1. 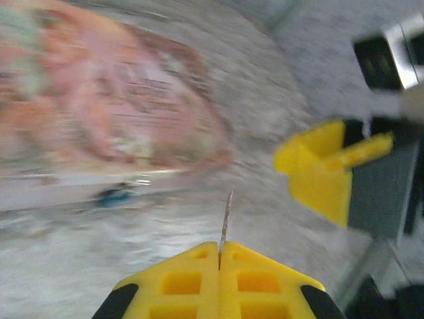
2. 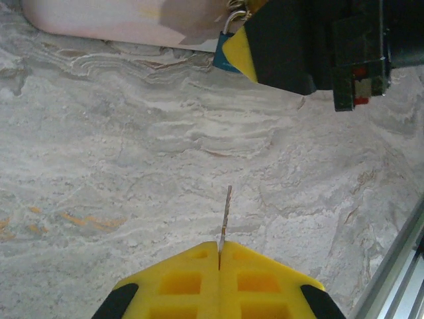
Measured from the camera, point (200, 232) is 17.5 cm away.
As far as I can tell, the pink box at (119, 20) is 16.6 cm from the camera.
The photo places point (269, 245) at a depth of 20.4 cm.
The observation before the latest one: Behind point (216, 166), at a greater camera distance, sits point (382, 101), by 40.2 cm.
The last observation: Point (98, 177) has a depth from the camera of 14.9 cm.
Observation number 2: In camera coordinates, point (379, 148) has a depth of 36.1 cm.
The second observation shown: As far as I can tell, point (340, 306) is 23.0 cm from the camera.
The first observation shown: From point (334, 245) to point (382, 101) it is 41.9 cm.
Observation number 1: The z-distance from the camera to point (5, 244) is 21.6 cm.
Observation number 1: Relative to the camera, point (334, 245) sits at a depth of 54.2 cm.
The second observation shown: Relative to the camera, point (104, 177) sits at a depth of 15.1 cm.
